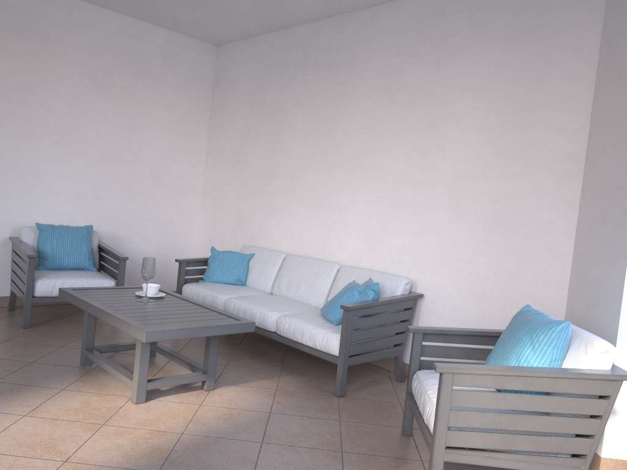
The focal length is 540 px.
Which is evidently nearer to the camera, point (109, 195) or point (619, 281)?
point (619, 281)

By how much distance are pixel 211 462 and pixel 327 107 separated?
3269 millimetres

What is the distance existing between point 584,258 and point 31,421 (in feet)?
10.1

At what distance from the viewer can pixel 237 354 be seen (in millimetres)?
4227

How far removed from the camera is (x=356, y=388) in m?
3.69

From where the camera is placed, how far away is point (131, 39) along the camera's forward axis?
5467 millimetres

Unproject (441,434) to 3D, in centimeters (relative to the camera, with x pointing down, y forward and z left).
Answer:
(83, 224, -53)

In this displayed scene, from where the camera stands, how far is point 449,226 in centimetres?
388

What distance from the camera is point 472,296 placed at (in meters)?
3.73

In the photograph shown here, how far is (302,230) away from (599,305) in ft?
8.84

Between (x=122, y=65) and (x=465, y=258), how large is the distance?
388 centimetres

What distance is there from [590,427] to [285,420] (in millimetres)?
1537

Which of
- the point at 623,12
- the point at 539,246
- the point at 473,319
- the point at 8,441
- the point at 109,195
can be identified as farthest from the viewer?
the point at 109,195

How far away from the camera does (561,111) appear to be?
11.0 ft

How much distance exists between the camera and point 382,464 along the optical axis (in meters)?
2.61

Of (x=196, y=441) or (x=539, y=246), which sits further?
(x=539, y=246)

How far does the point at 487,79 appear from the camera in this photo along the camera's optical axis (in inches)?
146

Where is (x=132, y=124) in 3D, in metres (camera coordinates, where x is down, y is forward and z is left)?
(-1.13, 5.57, 1.86)

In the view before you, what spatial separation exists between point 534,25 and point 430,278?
5.98ft

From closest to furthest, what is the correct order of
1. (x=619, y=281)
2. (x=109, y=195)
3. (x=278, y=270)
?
(x=619, y=281) → (x=278, y=270) → (x=109, y=195)

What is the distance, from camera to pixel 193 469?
2370 millimetres

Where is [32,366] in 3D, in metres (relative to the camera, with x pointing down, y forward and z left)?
(0.84, 3.45, 1.78)
